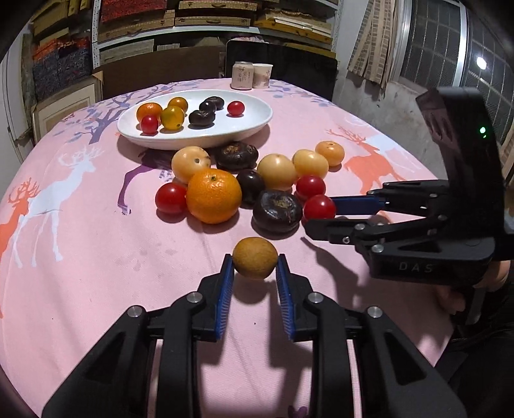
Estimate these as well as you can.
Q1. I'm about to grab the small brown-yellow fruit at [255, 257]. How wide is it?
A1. ~2.6 centimeters

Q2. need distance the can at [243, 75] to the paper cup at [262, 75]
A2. ~7.0 centimeters

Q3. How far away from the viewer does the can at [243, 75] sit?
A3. ~48.4 centimeters

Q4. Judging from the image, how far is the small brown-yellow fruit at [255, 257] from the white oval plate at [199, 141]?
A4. ~15.8 centimeters

